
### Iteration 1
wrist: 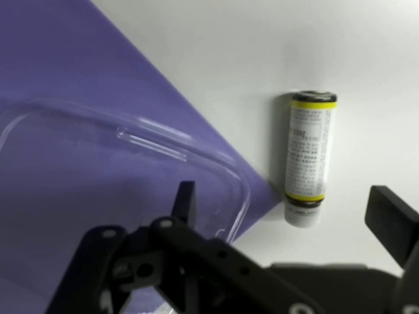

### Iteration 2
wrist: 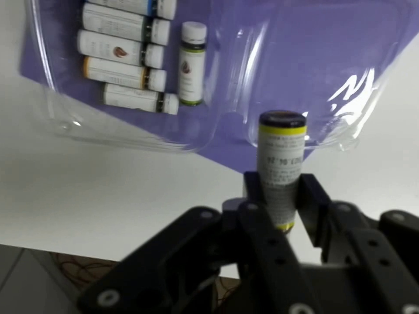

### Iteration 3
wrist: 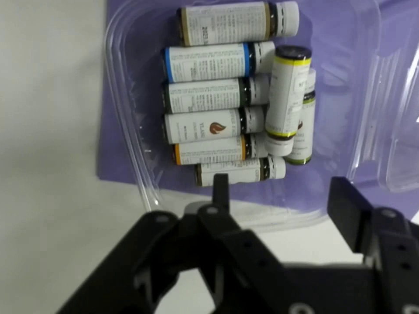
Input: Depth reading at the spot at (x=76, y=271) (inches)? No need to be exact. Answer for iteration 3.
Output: 14 in
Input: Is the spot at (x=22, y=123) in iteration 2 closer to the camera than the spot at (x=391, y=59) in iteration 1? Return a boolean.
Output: False
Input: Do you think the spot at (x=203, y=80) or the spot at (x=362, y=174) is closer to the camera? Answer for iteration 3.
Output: The spot at (x=203, y=80)
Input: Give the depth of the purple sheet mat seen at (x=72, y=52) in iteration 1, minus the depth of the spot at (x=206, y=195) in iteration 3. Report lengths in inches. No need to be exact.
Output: -5 in
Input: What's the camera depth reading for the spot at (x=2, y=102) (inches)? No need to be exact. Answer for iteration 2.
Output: 14 in
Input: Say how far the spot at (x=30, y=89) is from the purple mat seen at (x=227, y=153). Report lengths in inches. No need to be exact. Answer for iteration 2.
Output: 9 in
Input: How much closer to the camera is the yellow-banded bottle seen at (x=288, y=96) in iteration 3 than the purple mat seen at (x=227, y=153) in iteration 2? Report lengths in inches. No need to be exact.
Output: 7 in
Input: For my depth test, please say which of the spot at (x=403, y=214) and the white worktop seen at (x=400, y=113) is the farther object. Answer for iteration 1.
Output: The white worktop seen at (x=400, y=113)
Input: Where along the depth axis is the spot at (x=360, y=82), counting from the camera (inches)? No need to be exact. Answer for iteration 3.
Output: 10 in
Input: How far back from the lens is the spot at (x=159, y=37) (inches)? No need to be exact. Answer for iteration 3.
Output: 9 in
